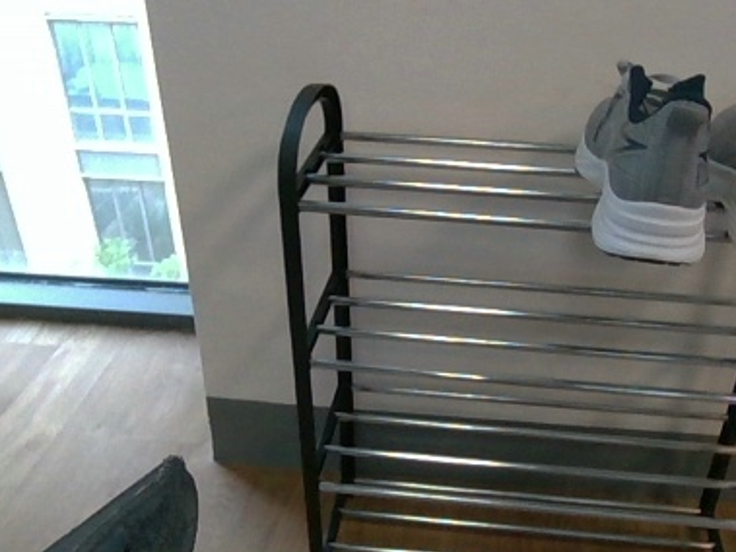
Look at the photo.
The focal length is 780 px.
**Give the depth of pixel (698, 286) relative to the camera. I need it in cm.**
approximately 82.7 centimeters

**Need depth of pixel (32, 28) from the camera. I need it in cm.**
approximately 135.0 centimeters

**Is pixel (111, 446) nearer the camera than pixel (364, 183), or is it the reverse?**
pixel (364, 183)

